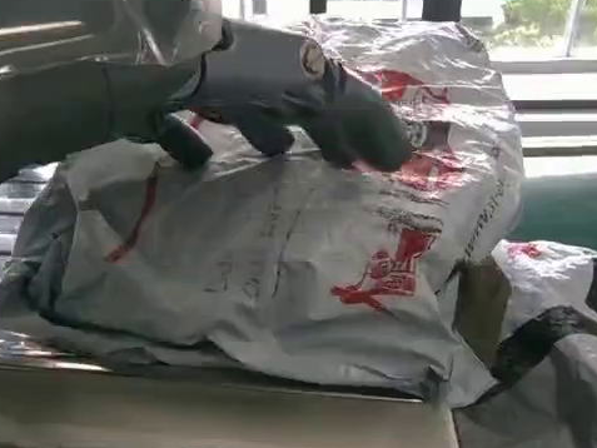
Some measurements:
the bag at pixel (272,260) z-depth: 15.3 cm.
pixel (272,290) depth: 15.1 cm.
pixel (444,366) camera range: 13.6 cm.
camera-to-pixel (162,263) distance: 16.4 cm.
